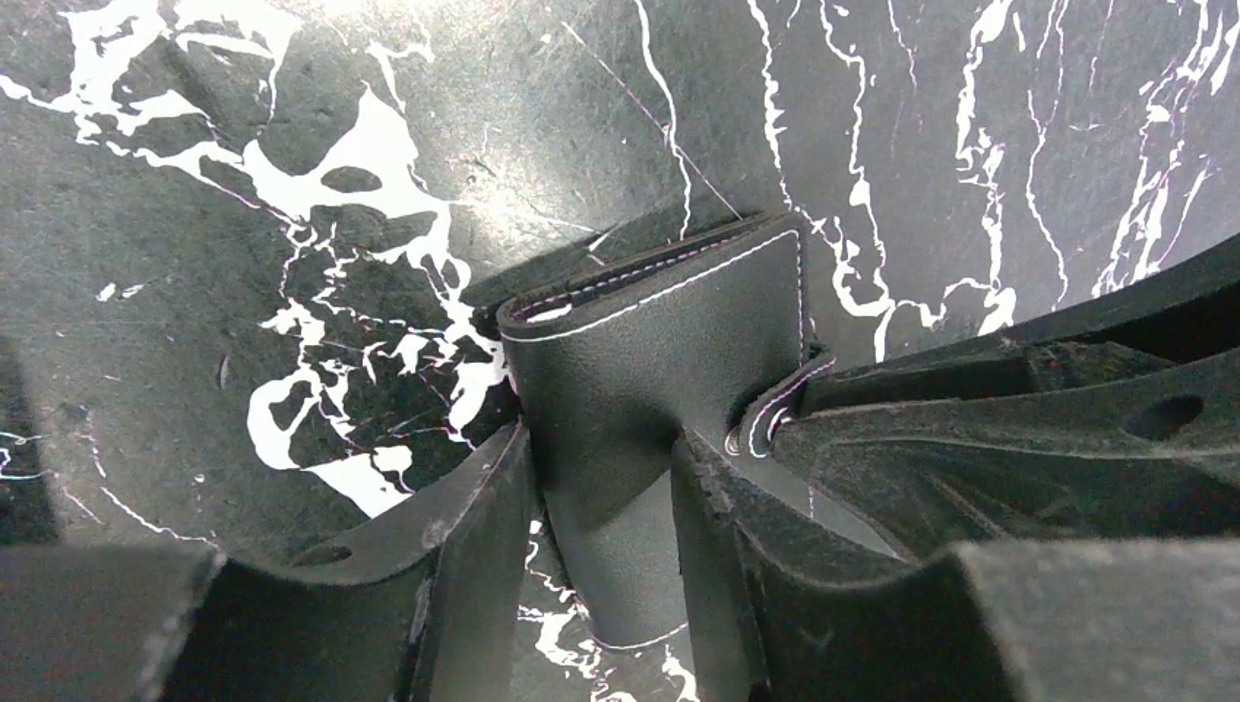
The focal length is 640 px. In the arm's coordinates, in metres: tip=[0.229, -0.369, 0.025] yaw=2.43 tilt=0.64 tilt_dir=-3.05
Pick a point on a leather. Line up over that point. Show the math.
Leather: pixel (648, 344)
Going straight down, the gripper lands at: (598, 432)
Error right in the image ≈ 0.008 m
Error up in the image ≈ 0.025 m
Image right, in the arm's axes = (cos(yaw), sin(yaw)) = (cos(2.43), sin(2.43)) = (-0.757, 0.653)
Image up, in the arm's axes = (-sin(yaw), cos(yaw)) = (-0.653, -0.757)
Move = error right · image right + error up · image up = 0.008 · (-0.757, 0.653) + 0.025 · (-0.653, -0.757) = (-0.022, -0.014) m
Goal = tip + move = (0.229, -0.369) + (-0.022, -0.014) = (0.207, -0.383) m
Length of the move = √((-0.022)² + (-0.014)²) = 0.026 m
Lined up before moving (within 0.02 m)? 0.026 ≥ 0.02, so no
